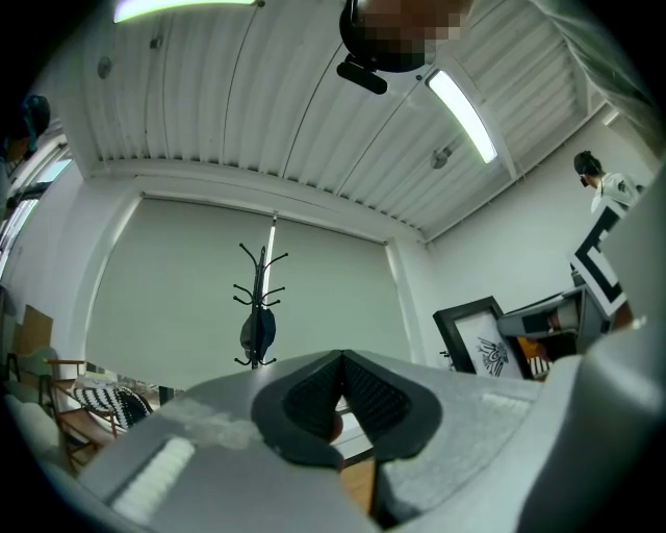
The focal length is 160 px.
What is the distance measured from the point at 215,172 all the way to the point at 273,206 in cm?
77.7

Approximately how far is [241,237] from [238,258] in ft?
0.82

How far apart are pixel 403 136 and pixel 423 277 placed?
1.96 metres

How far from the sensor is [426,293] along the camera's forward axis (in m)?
2.17

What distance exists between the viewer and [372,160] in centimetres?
156.5

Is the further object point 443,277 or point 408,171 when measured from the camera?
point 443,277

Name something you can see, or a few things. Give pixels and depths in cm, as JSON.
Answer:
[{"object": "coat stand", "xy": [258, 303], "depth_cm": 82.1}]

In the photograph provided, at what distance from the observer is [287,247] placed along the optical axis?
1.67 m

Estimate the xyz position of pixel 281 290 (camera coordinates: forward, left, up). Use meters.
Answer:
(1.435, 0.528, -0.197)

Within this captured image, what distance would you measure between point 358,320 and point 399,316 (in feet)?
2.22

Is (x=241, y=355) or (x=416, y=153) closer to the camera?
(x=241, y=355)

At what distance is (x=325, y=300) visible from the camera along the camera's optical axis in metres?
1.60

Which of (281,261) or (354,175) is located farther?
(354,175)

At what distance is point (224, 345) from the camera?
3.334ft

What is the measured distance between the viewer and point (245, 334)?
0.77 meters

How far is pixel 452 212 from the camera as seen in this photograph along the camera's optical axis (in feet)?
7.47

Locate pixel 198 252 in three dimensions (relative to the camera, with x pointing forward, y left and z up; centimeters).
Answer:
(119.2, 131.4, 17.1)

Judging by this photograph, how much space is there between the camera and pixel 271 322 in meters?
0.80
